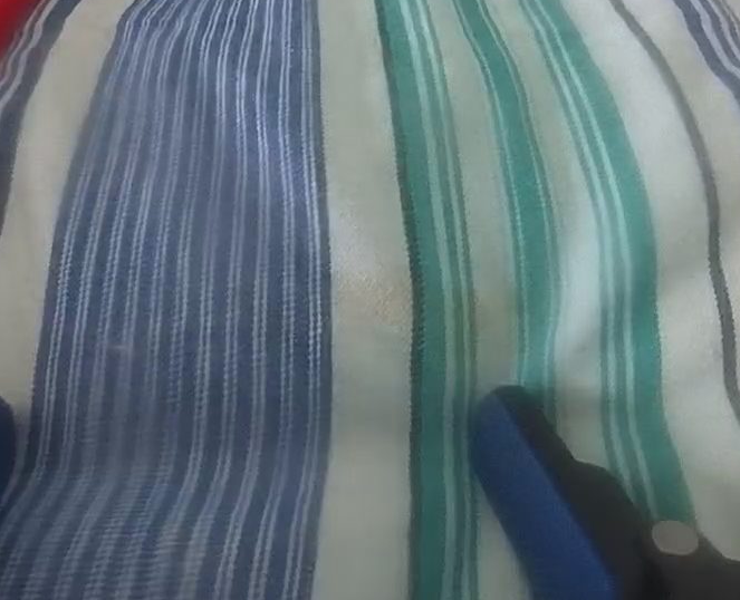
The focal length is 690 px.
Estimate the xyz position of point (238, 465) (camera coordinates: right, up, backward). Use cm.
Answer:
(-1.8, -2.4, -9.6)

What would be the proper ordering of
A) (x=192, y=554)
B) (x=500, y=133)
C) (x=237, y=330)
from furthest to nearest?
(x=500, y=133) > (x=237, y=330) > (x=192, y=554)

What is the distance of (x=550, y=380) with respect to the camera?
10.3cm

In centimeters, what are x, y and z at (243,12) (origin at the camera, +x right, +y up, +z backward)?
(-2.9, 7.0, -15.5)

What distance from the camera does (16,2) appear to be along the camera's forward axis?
156 millimetres

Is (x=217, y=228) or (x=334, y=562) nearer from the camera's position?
(x=334, y=562)

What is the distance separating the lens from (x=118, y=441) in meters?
0.096

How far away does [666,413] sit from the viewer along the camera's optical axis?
0.098 m

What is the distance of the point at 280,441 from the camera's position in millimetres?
98

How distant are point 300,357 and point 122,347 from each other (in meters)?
0.029

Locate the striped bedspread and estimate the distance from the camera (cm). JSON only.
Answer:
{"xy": [455, 118], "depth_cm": 13.1}

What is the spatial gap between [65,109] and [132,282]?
0.174 ft

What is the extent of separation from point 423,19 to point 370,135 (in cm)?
4.1

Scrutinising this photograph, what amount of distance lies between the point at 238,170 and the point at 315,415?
0.168ft

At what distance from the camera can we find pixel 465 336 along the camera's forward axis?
0.351ft

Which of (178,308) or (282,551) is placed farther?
(178,308)

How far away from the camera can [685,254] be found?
11.1 cm

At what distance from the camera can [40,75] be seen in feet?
0.469
